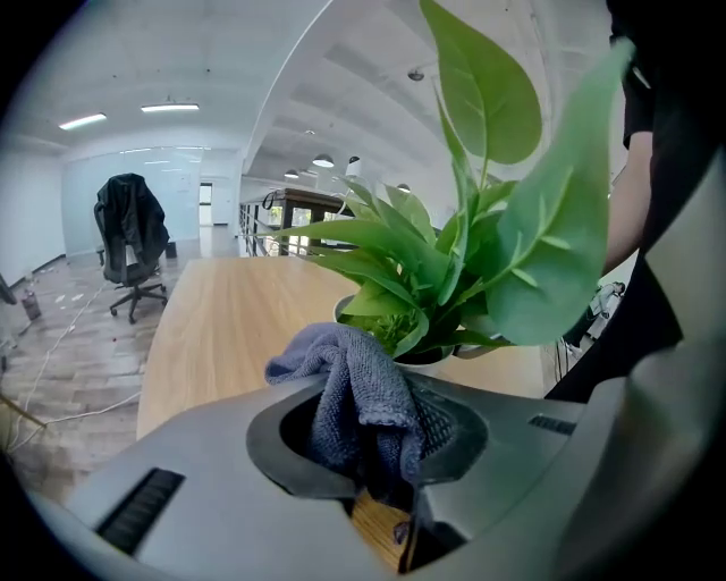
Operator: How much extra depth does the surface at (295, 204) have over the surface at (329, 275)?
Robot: ~138 mm
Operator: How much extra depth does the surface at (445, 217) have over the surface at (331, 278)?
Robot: ~5006 mm
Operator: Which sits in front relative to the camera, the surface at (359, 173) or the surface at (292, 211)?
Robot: the surface at (292, 211)
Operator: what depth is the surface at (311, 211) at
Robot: ~740 mm
